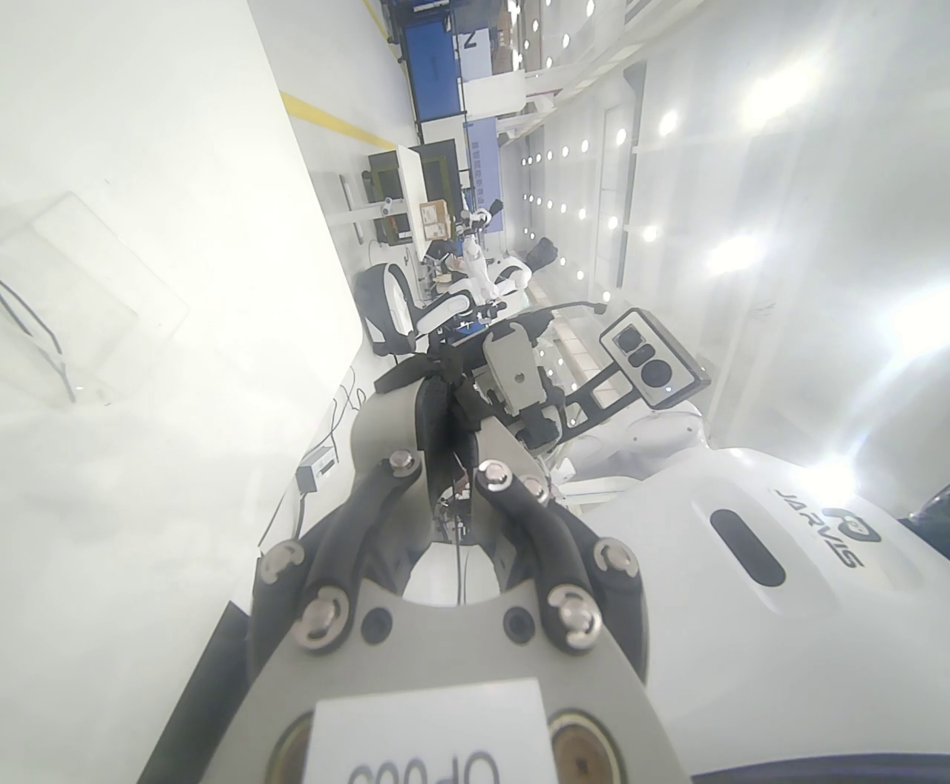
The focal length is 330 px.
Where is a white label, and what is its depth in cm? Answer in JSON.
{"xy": [479, 733], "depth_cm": 4.8}
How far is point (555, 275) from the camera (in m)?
6.721
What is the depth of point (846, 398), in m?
2.840
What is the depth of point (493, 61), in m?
5.280
